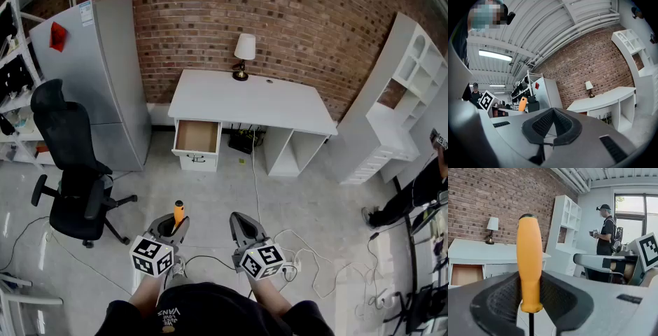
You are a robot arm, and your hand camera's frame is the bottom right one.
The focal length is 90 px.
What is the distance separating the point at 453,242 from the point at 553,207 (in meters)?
2.107

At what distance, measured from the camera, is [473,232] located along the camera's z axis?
93.8cm

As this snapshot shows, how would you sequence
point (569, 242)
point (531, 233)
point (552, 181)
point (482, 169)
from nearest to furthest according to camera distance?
point (531, 233) → point (482, 169) → point (552, 181) → point (569, 242)

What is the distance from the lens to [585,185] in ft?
7.374

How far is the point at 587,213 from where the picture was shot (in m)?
2.866

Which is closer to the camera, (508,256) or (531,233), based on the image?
(531,233)

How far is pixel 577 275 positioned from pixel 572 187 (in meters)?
2.693

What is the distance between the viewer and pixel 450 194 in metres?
0.508

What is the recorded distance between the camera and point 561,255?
1933mm

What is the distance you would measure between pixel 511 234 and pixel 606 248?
170.9cm

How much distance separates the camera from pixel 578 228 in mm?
2713

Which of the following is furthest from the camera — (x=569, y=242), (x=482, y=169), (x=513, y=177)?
(x=569, y=242)

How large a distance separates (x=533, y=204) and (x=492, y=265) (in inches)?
53.09

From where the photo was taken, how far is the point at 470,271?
71.0 centimetres

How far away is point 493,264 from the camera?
1248 mm

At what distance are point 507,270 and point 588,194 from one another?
128.33 inches

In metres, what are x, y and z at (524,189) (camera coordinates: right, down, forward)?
(-0.464, -1.109, 1.328)

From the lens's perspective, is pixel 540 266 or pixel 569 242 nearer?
pixel 540 266

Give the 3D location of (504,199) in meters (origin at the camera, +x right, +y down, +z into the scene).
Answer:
(-0.727, -0.803, 1.118)

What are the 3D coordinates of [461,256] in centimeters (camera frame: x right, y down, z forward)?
(-71.0, 9.1, 52.3)

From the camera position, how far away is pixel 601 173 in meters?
2.042

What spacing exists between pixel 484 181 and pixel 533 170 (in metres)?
1.041

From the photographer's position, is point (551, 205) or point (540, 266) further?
point (551, 205)
